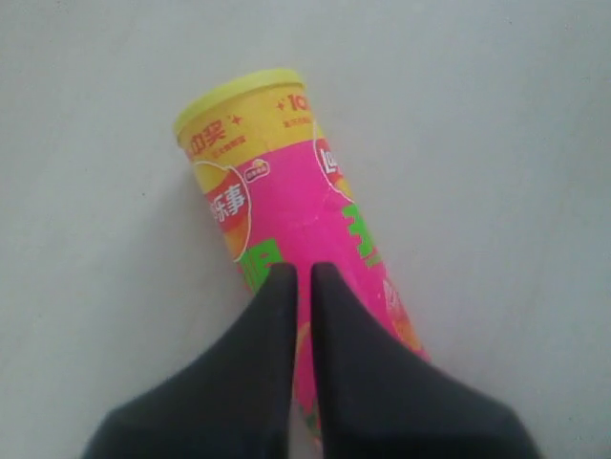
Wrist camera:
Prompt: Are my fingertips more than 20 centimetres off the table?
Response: no

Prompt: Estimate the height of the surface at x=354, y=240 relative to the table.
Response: 7.1 centimetres

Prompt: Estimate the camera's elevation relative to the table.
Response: 25.8 centimetres

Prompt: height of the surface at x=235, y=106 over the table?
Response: 8.4 centimetres

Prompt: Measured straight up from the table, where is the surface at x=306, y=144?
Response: 7.6 centimetres

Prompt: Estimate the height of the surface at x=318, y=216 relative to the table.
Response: 7.8 centimetres

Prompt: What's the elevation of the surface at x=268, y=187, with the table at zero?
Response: 8.1 centimetres

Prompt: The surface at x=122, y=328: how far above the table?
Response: 0.0 centimetres

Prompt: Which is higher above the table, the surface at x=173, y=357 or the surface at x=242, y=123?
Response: the surface at x=242, y=123

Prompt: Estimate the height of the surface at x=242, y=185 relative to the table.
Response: 7.9 centimetres

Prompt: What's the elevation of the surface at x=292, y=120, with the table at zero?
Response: 7.8 centimetres

